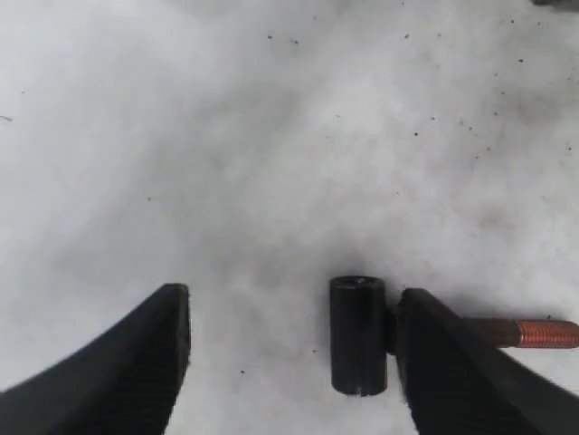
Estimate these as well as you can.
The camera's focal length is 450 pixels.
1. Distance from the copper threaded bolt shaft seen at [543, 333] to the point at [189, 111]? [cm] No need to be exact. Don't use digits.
fifteen centimetres
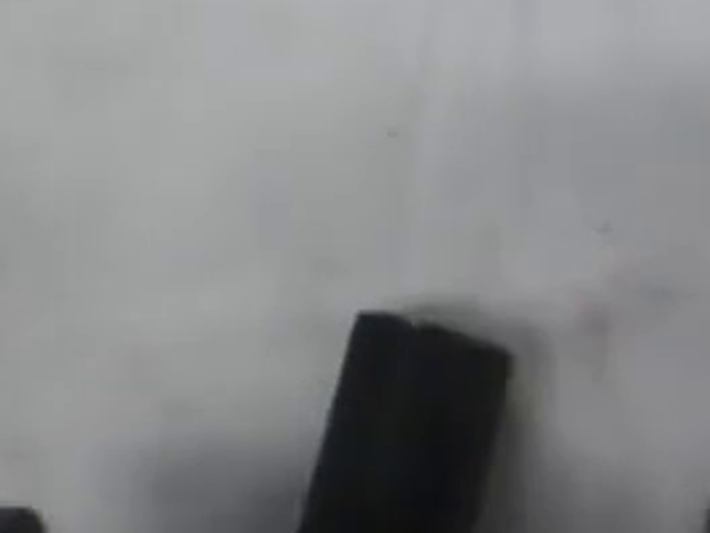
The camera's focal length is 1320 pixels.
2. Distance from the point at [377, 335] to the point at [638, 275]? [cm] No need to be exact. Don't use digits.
three centimetres
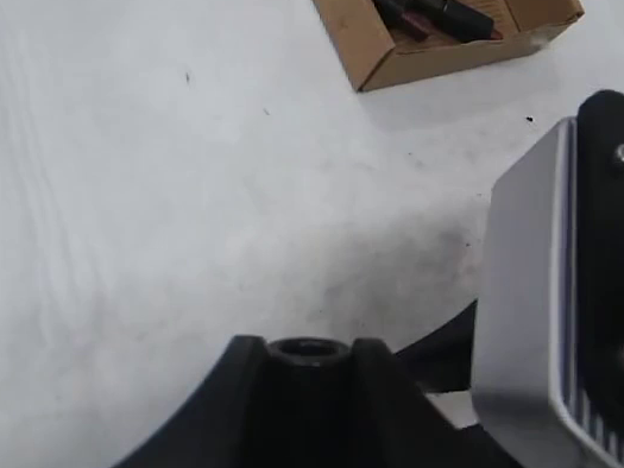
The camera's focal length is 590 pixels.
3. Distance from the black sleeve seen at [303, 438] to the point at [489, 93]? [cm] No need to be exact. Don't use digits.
thirty-one centimetres
